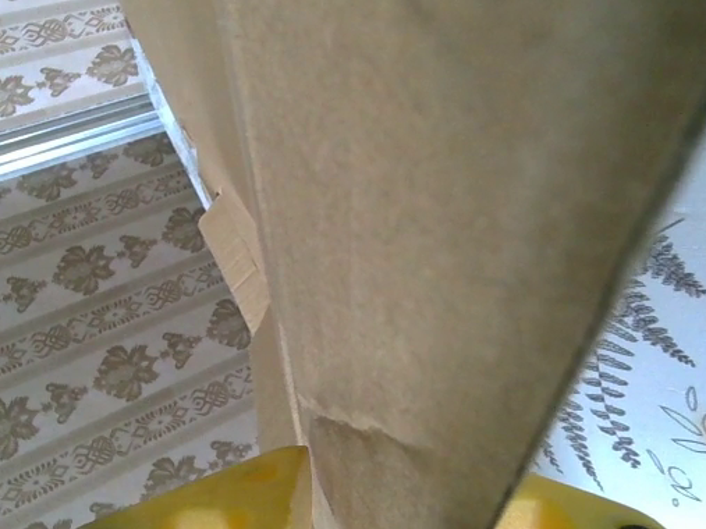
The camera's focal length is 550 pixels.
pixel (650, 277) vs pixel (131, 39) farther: pixel (131, 39)
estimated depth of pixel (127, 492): 22.7 inches
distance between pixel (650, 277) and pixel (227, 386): 22.8 inches
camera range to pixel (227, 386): 25.2 inches
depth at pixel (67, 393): 23.8 inches
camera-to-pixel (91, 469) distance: 22.8 inches
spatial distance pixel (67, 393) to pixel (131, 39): 16.5 inches
